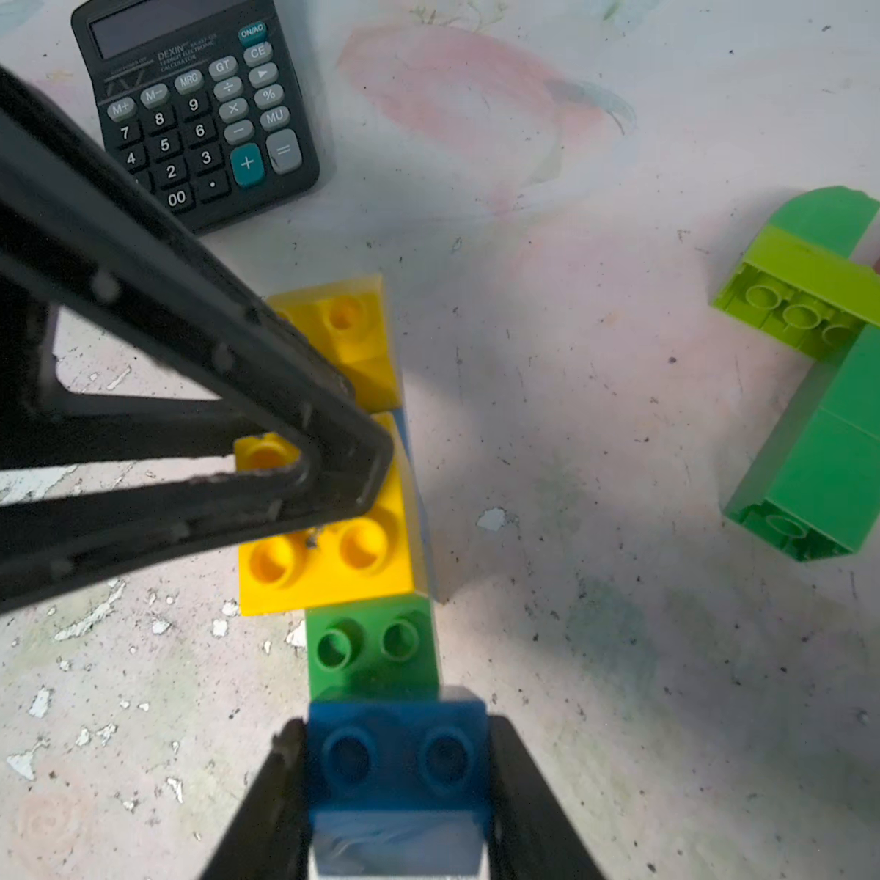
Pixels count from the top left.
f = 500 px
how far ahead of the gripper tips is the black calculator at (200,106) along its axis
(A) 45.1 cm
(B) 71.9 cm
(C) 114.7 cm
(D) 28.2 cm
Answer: (D)
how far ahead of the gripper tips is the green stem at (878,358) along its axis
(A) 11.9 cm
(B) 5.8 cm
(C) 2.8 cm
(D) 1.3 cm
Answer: (A)
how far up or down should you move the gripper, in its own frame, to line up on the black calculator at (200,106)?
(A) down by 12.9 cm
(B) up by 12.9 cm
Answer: (B)
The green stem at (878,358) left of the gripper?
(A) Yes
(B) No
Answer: (B)
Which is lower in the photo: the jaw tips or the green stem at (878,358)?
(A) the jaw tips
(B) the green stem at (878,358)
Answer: (A)
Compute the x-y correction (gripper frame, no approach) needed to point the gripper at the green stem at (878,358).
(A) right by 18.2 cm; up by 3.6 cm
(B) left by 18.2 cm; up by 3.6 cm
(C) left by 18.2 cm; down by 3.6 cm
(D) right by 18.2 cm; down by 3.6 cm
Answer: (A)
